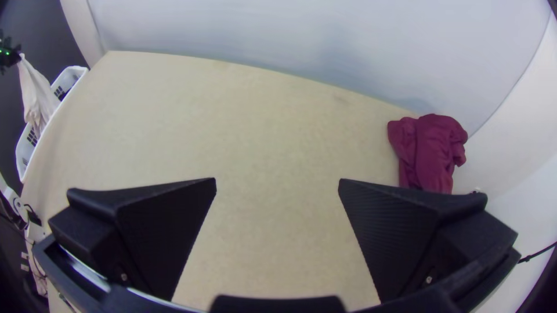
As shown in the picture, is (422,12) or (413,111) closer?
(422,12)

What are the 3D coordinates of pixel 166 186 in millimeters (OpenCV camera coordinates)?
(-44, 21, 68)

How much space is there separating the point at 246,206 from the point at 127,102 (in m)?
0.397

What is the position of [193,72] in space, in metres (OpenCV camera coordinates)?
(-0.216, -0.154, 0.456)

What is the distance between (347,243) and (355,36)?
0.468m

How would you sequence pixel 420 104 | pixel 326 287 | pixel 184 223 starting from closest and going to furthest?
pixel 184 223 → pixel 326 287 → pixel 420 104

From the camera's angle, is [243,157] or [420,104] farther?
[420,104]

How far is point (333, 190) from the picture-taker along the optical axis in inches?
12.27

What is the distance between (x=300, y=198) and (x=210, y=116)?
0.762 ft

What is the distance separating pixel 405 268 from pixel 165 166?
1.203 ft

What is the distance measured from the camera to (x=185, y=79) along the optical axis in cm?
44.1

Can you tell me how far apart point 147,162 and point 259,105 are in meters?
0.252

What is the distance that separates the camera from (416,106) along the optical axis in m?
0.539

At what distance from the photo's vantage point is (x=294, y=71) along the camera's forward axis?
59.8 cm

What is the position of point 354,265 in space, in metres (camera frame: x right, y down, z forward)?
(0.117, 0.204, 0.241)

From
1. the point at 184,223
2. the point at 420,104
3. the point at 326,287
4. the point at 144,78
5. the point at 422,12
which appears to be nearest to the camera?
the point at 184,223

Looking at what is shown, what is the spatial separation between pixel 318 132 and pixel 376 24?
315 millimetres

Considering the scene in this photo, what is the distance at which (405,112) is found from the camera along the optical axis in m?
0.420

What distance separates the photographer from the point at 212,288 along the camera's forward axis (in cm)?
21.2

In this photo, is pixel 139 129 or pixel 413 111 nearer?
pixel 139 129

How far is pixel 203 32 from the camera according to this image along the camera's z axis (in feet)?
1.835

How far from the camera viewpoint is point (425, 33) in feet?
1.157

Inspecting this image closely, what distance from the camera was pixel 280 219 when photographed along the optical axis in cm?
28.2
